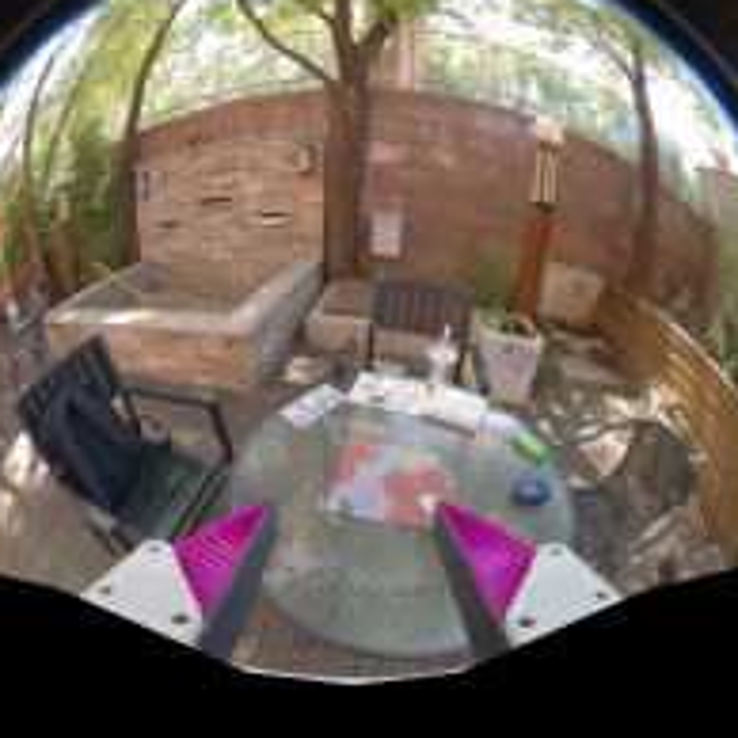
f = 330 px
Camera-to-black chair at (100, 446) range?
Roughly 0.79 m.
How far back from the lens is the tree at (348, 131)?
Roughly 2.56 m.
Quick one: depth of the surface at (553, 275)?
Roughly 3.16 m.
Quick one: the planter at (507, 351) or the brick wall at (271, 188), which is farther out from the camera?
The brick wall.
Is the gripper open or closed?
open
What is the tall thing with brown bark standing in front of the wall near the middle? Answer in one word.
tree
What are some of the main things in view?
table, chairs, trees, stone wall, lamp post, backpack
